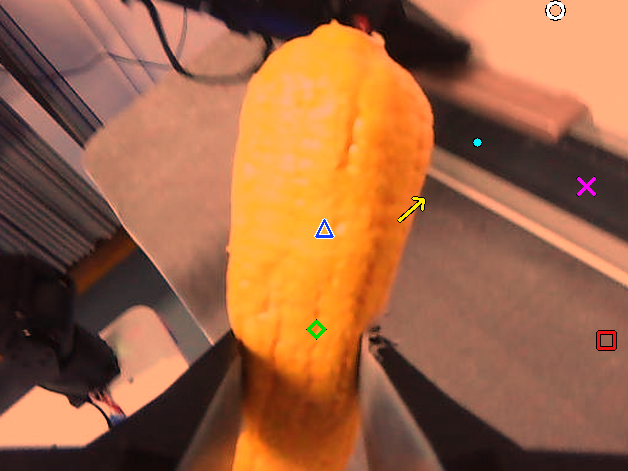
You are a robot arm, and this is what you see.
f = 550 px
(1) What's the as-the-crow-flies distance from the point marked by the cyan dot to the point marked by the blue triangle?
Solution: 0.359 m
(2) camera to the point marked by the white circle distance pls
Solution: 0.327 m
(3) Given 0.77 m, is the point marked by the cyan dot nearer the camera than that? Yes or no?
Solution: yes
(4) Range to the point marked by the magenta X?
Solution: 0.364 m
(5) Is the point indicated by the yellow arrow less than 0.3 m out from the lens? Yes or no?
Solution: no
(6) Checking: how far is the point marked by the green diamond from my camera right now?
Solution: 0.115 m
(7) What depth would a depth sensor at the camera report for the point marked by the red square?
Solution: 0.410 m
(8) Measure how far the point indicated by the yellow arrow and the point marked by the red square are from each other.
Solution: 0.204 m
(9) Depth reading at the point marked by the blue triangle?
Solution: 0.111 m
